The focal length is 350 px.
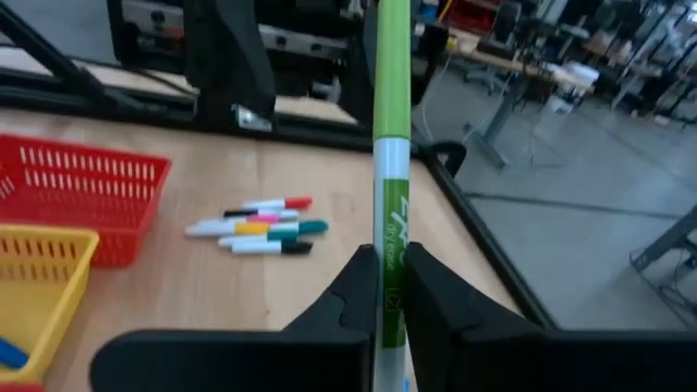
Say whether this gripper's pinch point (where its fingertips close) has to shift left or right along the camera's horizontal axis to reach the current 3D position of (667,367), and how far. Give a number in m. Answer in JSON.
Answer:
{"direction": "right", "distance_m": 0.022}

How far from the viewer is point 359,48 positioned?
0.595 feet

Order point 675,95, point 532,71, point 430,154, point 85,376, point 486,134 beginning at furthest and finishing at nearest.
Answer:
1. point 675,95
2. point 486,134
3. point 532,71
4. point 430,154
5. point 85,376

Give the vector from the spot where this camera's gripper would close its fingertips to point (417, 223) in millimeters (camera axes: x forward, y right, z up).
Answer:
(393, 84, -19)

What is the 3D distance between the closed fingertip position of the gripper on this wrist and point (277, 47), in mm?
144

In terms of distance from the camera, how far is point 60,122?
446 millimetres

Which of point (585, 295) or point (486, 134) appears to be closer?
point (585, 295)

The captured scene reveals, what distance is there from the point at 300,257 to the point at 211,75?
0.25 m

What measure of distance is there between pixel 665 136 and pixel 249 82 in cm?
722.3

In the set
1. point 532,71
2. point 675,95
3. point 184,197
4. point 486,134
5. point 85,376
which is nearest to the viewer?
point 85,376

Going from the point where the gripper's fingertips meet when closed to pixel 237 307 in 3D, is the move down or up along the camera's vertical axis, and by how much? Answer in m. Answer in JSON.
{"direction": "down", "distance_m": 0.082}

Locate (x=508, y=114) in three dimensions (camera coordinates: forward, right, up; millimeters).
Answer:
(2888, 1289, 681)

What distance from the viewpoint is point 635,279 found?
214.5 centimetres

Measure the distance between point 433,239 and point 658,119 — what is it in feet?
22.63

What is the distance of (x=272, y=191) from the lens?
1.526 feet

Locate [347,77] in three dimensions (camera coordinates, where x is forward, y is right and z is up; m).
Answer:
(0.193, -0.002, 0.066)

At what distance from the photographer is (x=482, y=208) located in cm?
228.0

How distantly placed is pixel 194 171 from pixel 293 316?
237mm

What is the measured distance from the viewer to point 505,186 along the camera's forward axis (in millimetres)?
2607

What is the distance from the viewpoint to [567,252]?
2165mm

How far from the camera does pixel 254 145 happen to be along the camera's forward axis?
0.54 metres

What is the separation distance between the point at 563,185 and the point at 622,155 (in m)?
1.93

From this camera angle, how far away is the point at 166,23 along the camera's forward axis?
0.566 ft

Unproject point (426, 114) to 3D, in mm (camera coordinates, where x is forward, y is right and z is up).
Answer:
(3240, 690, 761)

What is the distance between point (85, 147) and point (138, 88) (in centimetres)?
23.3

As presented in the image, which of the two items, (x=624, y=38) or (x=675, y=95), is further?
(x=675, y=95)

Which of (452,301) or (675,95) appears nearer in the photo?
(452,301)
